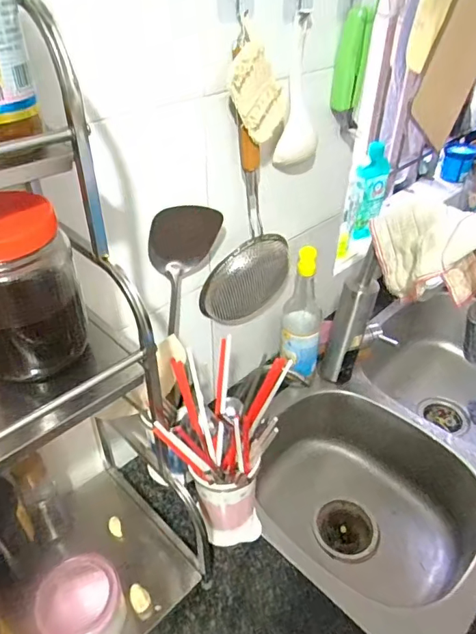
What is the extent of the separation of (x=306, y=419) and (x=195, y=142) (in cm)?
58.4

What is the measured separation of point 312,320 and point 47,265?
0.536 m

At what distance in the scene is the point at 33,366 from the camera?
1.292 ft

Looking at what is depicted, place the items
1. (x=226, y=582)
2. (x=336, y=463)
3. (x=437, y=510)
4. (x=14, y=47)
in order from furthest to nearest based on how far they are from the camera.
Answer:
(x=336, y=463) → (x=437, y=510) → (x=226, y=582) → (x=14, y=47)

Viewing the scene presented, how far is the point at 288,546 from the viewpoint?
0.970 meters

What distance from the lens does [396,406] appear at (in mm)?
842

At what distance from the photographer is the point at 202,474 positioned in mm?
532

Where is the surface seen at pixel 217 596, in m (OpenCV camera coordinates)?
(-0.025, 0.351, 0.592)

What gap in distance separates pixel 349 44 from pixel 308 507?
0.831 m

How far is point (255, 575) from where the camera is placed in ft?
2.008

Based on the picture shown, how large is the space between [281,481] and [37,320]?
29.21 inches

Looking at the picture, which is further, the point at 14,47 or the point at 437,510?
the point at 437,510

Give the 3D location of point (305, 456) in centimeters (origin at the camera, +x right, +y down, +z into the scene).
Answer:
(13.7, 28.4, 96.1)

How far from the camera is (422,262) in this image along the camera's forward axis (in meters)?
0.618

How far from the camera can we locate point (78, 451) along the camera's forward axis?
639 millimetres

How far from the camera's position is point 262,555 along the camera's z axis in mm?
632

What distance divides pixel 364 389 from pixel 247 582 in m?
0.419

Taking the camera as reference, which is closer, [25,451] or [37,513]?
[25,451]

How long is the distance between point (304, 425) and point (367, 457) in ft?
0.433

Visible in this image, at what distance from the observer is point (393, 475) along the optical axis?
0.867 metres

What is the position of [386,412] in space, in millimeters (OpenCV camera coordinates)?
(263, 171, 837)

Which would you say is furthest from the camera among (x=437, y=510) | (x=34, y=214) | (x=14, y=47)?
(x=437, y=510)

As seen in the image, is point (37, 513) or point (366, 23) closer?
point (37, 513)
